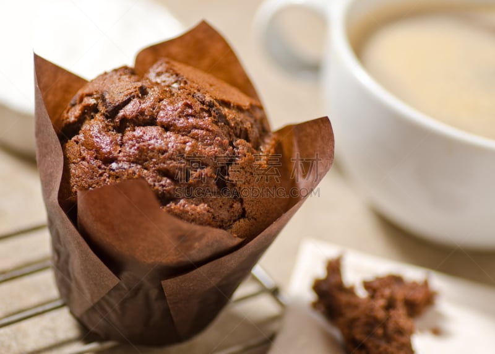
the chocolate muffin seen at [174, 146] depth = 10.0 inches
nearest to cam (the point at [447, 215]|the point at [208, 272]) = the point at [208, 272]
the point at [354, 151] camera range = 13.4 inches
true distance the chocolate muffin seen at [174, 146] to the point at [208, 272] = 1.5 inches
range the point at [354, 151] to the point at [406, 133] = 1.3 inches
